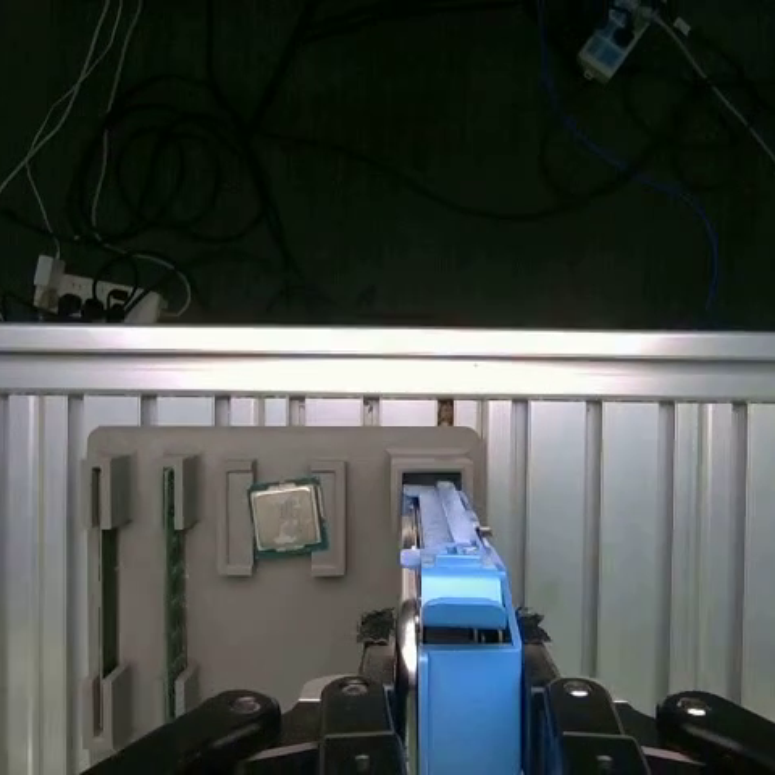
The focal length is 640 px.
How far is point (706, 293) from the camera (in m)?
1.159
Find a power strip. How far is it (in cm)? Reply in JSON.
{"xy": [55, 283], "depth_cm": 113.9}
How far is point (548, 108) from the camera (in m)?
1.143
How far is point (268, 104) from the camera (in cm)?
114.1
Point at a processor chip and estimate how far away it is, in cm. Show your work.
Position in the image: (288, 520)
Opposite edges: (283, 481), (291, 553)
Span in the image = sqrt((291 - 283)^2 + (553 - 481)^2) = 72 px
Physical span: about 3.7 cm
Depth = focal length * physical span / span in the image = 640 * 3.7 / 72 = 32.9 cm
